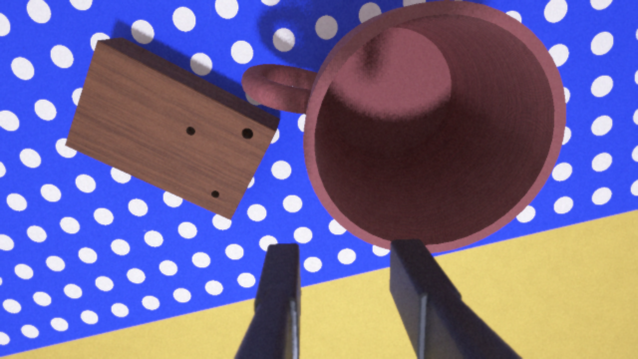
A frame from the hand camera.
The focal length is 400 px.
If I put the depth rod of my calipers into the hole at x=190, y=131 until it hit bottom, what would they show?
0.7cm
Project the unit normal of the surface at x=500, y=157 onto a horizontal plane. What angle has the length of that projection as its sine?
87 deg
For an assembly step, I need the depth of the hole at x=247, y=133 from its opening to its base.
1.2cm
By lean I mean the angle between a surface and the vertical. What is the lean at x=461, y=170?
4 deg
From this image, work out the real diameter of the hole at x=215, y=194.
0.5cm
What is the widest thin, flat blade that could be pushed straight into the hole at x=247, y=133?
0.6cm
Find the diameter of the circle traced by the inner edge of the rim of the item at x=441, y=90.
8.7cm
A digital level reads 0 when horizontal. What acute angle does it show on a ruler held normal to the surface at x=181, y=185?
90 deg
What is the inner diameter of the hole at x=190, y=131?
0.5cm
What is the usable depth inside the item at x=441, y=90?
9.5cm
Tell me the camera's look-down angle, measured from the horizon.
67 deg
